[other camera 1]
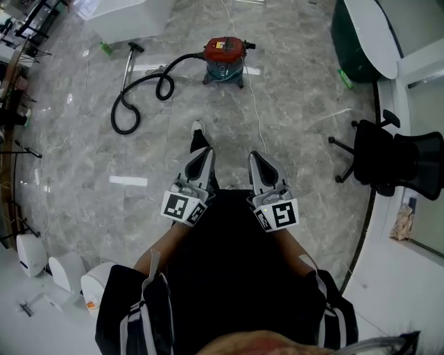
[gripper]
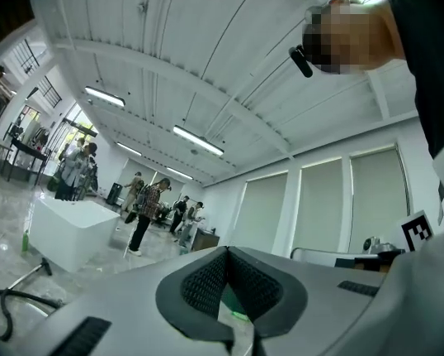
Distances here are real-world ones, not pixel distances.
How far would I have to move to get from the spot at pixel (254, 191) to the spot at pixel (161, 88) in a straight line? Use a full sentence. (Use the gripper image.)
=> The estimated distance from the spot at pixel (161, 88) to the spot at pixel (254, 191) is 3.1 m.
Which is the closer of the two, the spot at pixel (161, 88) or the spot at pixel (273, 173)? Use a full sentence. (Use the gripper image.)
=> Depth-wise, of the spot at pixel (161, 88) and the spot at pixel (273, 173), the nearer is the spot at pixel (161, 88).
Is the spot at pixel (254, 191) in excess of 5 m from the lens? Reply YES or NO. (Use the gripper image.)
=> NO
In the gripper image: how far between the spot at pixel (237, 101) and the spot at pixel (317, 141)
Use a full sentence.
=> The Euclidean distance from the spot at pixel (237, 101) to the spot at pixel (317, 141) measures 1.5 m.
